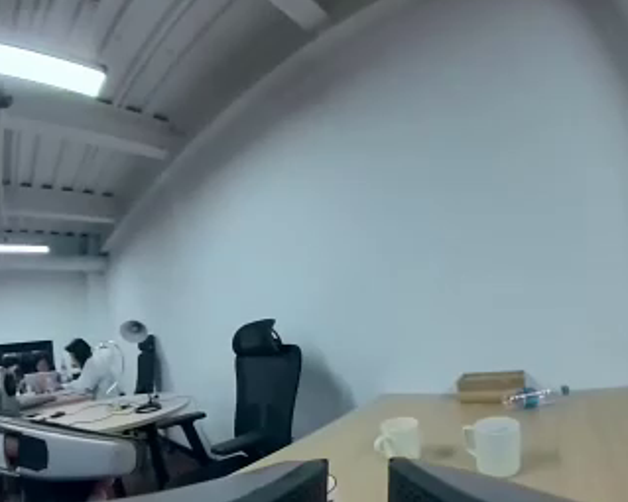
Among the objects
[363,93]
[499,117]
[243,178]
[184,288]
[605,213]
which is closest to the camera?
[605,213]

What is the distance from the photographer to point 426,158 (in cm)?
117.5

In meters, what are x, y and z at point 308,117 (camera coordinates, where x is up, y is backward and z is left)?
(0.738, -1.640, 0.044)

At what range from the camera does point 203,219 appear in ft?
7.392

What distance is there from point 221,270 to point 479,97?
177.0 cm

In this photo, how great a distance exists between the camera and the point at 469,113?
3.523 feet

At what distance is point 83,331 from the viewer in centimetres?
373.9

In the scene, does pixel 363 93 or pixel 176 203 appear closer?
pixel 363 93

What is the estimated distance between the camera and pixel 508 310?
2.916 ft

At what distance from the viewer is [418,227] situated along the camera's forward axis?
3.821ft

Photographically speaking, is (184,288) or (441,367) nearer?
(441,367)

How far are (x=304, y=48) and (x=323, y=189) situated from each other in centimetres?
85.8

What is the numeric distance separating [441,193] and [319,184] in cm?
63.3

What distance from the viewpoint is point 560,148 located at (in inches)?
33.03

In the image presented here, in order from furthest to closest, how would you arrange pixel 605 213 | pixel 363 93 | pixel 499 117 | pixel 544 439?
1. pixel 363 93
2. pixel 499 117
3. pixel 605 213
4. pixel 544 439

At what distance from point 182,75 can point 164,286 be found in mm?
1750

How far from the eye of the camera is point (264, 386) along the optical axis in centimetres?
130.3

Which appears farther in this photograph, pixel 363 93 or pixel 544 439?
pixel 363 93

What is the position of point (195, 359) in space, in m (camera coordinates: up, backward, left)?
(-0.825, -2.231, 0.966)

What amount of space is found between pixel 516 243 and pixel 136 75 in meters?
2.619

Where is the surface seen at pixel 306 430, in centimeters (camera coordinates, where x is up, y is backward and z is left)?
(-97.4, -144.7, 6.9)

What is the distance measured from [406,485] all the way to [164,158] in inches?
125.04

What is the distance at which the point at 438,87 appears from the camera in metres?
1.172
